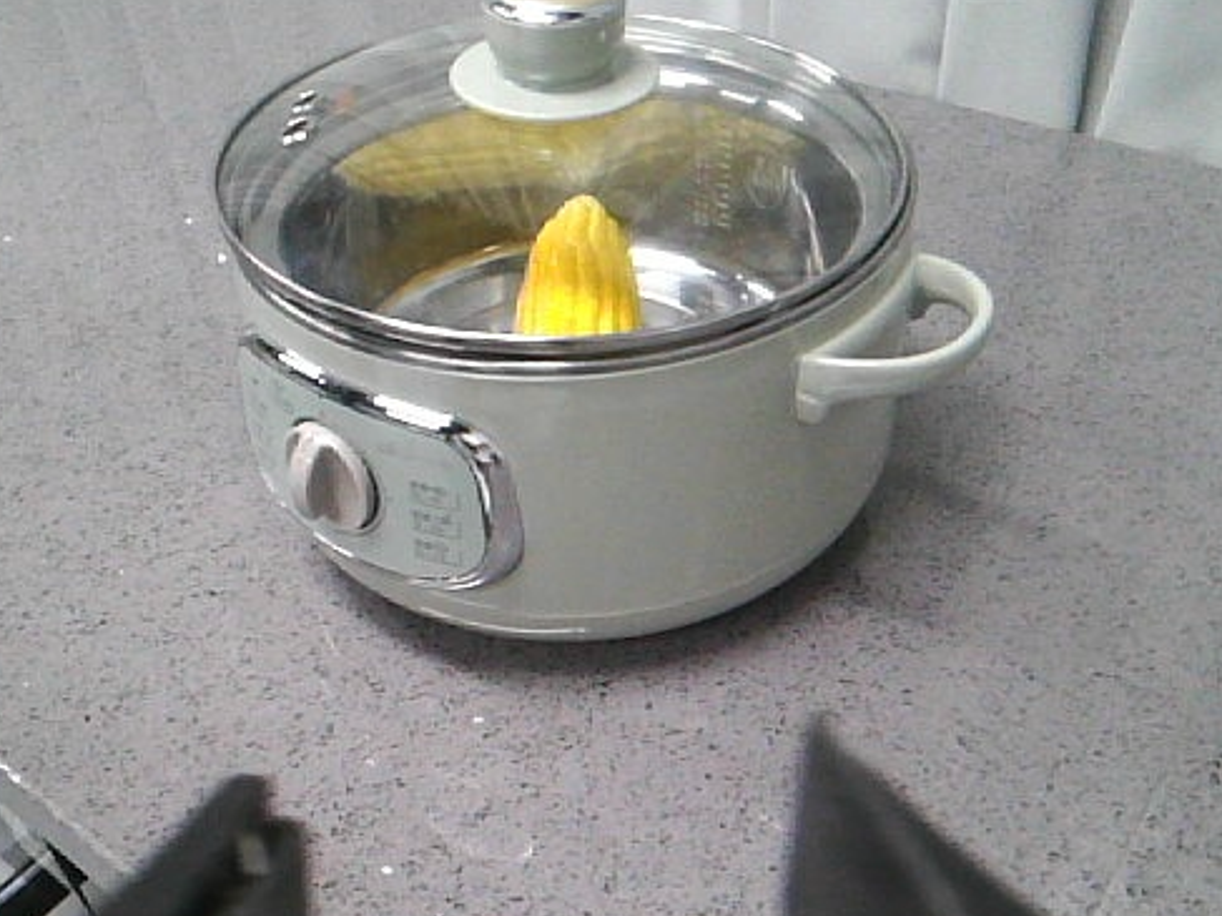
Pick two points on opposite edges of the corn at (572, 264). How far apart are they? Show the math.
Real span ≈ 4.1 cm
Edge pixels: (528, 264), (631, 264)
Span in the image = 631 - 528 = 103 px
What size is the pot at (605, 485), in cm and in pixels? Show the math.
Real span ≈ 24.6 cm
Edge pixels: (262, 468), (904, 147)
Span in the image = sqrt((904 - 262)^2 + (468 - 147)^2) = 718 px
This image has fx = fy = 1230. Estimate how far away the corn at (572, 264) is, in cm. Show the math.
Depth = focal length * real span / span in the image = 1230 * 4.1 / 103 = 49.0 cm
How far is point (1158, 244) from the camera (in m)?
0.62
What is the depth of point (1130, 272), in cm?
60.7
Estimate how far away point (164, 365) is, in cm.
60.4
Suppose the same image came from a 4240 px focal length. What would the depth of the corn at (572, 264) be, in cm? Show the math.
Depth = focal length * real span / span in the image = 4240 * 4.1 / 103 = 168.8 cm
